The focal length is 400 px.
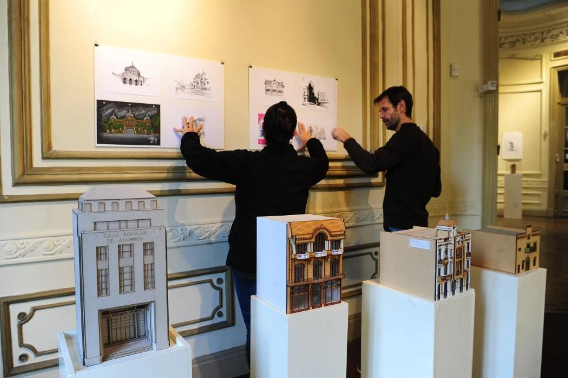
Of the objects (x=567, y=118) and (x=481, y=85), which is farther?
(x=567, y=118)

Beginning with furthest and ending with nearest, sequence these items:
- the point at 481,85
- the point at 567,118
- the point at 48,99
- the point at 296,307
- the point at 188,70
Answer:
the point at 567,118, the point at 481,85, the point at 188,70, the point at 48,99, the point at 296,307

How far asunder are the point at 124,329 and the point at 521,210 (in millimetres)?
8861

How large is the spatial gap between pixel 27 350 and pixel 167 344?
106 cm

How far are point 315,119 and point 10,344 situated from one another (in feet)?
7.33

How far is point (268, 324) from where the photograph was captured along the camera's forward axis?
1.69 m

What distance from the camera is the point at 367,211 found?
330 centimetres

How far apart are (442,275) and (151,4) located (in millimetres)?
2074

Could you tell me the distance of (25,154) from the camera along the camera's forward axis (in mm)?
1970

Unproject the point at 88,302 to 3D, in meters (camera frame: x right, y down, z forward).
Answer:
(-0.63, 0.36, 1.29)

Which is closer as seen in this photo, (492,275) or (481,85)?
(492,275)

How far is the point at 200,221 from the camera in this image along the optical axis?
2.47 meters

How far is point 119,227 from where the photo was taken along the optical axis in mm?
1353

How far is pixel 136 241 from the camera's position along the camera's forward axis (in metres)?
1.36

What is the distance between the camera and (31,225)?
2014 mm

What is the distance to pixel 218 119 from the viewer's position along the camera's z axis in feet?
8.23

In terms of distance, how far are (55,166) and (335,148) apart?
187 cm

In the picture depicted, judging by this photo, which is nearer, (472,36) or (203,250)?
(203,250)

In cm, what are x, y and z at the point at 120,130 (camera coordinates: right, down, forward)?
(-89, -32, 221)

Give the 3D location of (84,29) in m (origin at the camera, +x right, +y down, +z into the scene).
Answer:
(-1.03, -0.83, 2.09)

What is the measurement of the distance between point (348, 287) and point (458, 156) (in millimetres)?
1848

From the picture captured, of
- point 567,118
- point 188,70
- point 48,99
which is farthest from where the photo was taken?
point 567,118

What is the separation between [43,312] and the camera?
203 centimetres
